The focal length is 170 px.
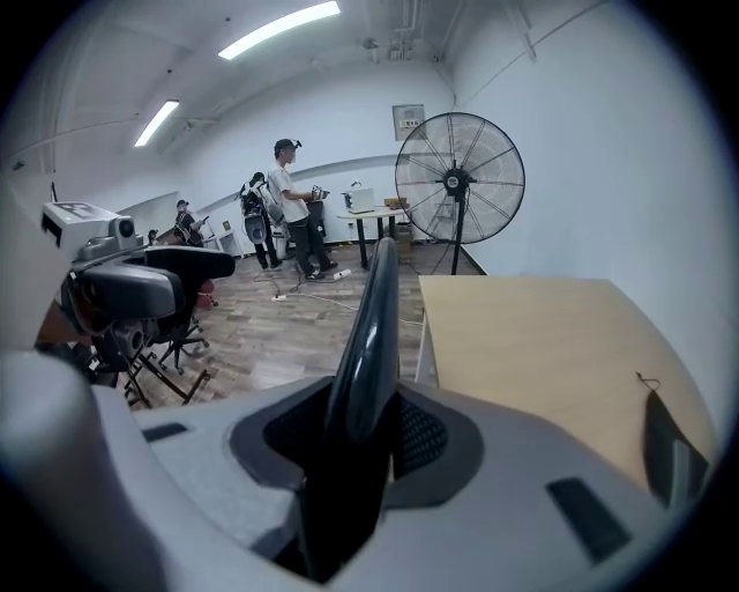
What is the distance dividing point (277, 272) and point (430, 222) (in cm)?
247.7

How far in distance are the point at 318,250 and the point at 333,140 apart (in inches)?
74.75

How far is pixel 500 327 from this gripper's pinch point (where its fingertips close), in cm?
43.6

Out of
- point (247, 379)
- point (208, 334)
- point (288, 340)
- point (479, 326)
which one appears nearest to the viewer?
point (479, 326)

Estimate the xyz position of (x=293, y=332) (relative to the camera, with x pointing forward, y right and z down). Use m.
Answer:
(1.563, -0.604, 0.343)

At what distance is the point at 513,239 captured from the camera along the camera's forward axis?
1.238 metres

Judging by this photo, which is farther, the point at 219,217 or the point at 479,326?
the point at 219,217

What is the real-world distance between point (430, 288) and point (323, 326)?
1.224 metres

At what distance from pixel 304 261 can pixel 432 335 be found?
2178mm

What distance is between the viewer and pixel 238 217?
3296 mm

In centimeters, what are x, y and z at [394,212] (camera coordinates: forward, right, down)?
(181.4, 40.4, -93.7)

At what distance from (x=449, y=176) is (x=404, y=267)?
1.512 m

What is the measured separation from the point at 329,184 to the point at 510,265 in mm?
2948

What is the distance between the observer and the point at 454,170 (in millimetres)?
829

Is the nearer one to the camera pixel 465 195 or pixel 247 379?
pixel 465 195

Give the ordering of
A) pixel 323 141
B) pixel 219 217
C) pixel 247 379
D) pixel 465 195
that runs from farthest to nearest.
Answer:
pixel 219 217
pixel 323 141
pixel 247 379
pixel 465 195

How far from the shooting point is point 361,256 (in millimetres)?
2444

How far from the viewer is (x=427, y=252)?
264.9cm

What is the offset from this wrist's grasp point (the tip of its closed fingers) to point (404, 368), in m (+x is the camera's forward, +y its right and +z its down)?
(1.020, 0.328, 0.446)

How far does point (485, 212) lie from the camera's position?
2.774ft

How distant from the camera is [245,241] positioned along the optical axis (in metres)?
3.631

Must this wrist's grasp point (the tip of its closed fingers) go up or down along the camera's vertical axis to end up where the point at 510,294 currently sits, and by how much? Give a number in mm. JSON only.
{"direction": "up", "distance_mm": 58}

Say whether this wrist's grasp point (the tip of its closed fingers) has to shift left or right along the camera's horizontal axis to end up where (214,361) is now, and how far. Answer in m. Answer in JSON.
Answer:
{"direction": "left", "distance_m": 1.374}

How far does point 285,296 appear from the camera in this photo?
210.8cm

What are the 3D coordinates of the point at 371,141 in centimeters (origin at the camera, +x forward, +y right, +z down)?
(222.6, 20.8, -245.0)

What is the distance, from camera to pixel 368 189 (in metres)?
1.791

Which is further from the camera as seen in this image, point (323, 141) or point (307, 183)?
point (307, 183)
